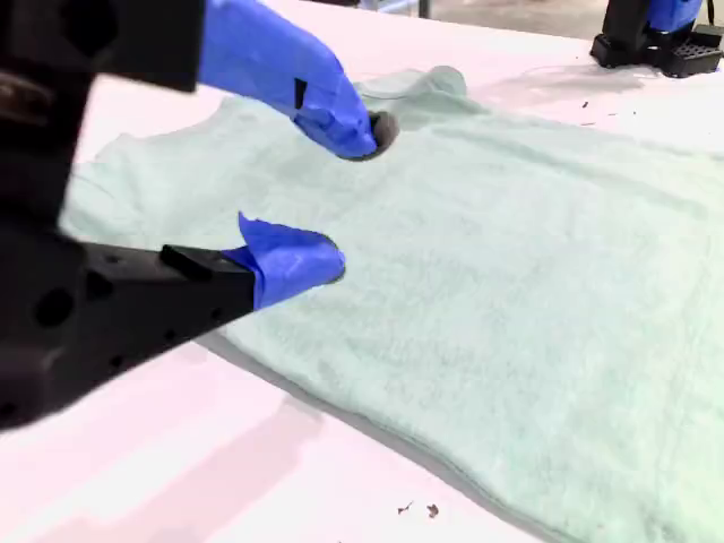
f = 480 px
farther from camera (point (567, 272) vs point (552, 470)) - Point (567, 272)
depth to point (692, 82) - 35.4 centimetres
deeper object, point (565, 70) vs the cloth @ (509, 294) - Point (565, 70)
